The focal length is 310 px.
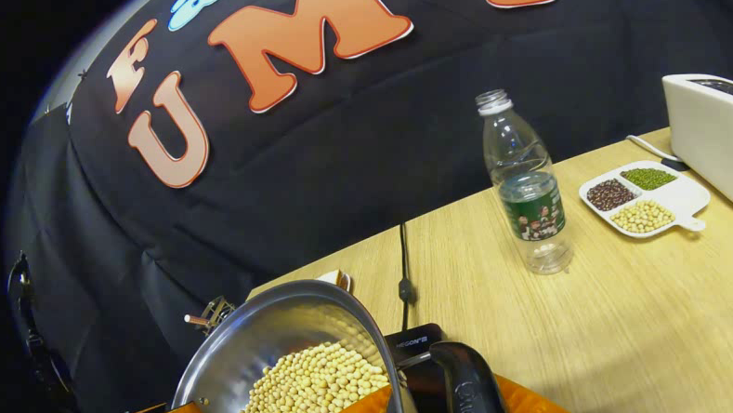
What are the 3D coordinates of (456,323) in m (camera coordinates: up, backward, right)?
(-0.145, -0.292, 0.096)

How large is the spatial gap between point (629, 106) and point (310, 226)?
2.538 ft

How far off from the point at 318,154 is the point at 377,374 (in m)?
0.49

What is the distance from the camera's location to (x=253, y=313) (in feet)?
0.82

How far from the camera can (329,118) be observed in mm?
544

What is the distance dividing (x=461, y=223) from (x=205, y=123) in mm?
575

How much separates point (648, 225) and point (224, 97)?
728 millimetres

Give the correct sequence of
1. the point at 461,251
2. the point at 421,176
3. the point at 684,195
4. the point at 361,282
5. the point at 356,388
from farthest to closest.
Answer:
the point at 421,176 → the point at 361,282 → the point at 461,251 → the point at 684,195 → the point at 356,388

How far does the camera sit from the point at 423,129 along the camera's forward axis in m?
0.54

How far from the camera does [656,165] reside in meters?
0.27

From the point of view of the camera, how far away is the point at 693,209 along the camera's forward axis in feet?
0.58

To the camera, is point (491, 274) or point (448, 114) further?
point (448, 114)

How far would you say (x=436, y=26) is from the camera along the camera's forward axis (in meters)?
0.44

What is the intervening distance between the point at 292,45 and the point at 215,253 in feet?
1.92

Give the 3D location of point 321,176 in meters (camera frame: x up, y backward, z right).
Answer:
(0.071, -0.607, -0.093)

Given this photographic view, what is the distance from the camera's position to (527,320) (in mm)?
239

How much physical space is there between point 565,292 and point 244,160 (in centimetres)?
62.3

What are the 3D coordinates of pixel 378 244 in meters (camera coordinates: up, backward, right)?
(-0.081, -0.565, 0.023)

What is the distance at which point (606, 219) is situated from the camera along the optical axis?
265 mm

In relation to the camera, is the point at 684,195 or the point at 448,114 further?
the point at 448,114

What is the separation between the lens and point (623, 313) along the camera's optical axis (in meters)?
0.17

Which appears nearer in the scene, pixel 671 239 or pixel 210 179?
pixel 671 239

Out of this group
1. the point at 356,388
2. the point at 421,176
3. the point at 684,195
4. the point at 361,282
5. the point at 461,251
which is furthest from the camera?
the point at 421,176
